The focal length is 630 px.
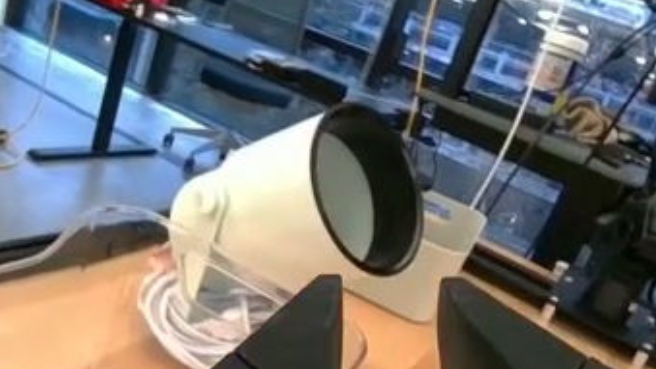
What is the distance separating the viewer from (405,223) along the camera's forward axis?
0.42 meters

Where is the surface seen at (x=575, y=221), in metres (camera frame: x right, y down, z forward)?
(0.438, 0.065, 1.103)

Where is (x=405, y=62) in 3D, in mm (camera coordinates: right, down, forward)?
(453, -713, 3684)

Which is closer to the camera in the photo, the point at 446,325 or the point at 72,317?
the point at 446,325

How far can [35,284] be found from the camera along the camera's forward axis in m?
0.44

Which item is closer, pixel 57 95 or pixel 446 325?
pixel 446 325

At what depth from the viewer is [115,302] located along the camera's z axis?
45.3cm

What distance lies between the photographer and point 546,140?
48.04 inches

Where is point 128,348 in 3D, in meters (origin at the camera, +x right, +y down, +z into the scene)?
(-0.130, 0.108, 0.408)

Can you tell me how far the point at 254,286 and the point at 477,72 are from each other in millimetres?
1048

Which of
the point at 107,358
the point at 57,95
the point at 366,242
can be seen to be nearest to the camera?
the point at 107,358

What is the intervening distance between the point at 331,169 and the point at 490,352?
14.42 inches

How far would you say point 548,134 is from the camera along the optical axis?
1258 mm

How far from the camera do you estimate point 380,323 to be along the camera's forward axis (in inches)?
22.40

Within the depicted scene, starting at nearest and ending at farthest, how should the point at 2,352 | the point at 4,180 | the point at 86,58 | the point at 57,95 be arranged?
the point at 2,352
the point at 4,180
the point at 57,95
the point at 86,58

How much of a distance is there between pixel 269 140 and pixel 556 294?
47.7 centimetres

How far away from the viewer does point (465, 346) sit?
0.288ft

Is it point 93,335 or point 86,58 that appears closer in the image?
point 93,335

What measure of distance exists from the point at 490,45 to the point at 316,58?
252.5 cm

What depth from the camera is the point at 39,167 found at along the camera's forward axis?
2.90 m

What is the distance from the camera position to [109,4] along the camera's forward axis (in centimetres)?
258.4

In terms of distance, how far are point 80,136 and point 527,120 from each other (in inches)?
111.65

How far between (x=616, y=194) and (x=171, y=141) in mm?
3124
